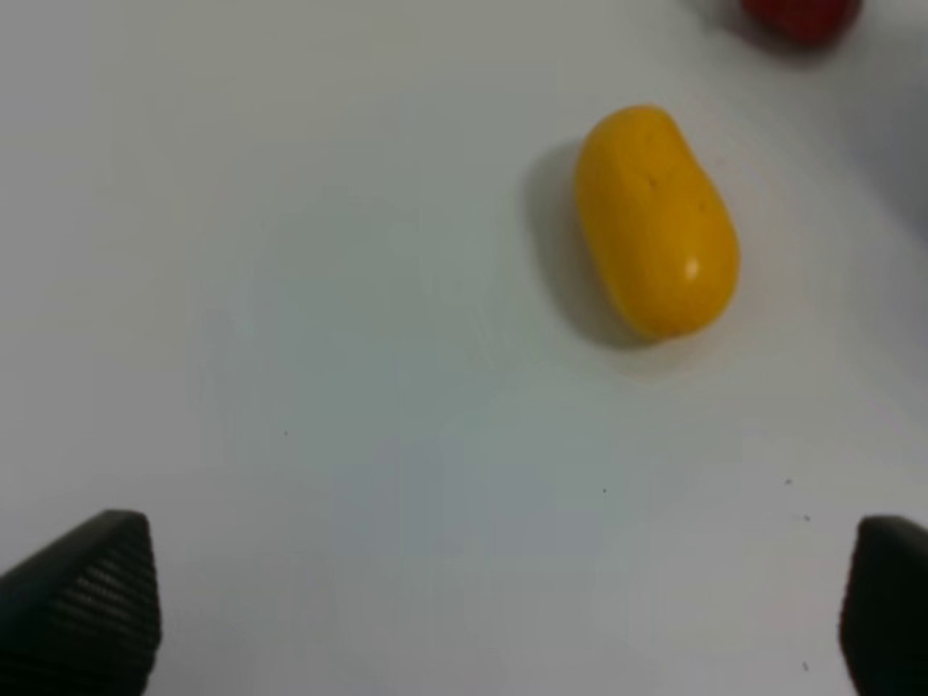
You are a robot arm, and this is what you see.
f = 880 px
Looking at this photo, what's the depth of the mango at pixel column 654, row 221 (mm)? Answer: 359
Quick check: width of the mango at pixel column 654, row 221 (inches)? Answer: 2.3
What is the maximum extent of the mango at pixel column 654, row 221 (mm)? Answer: 104
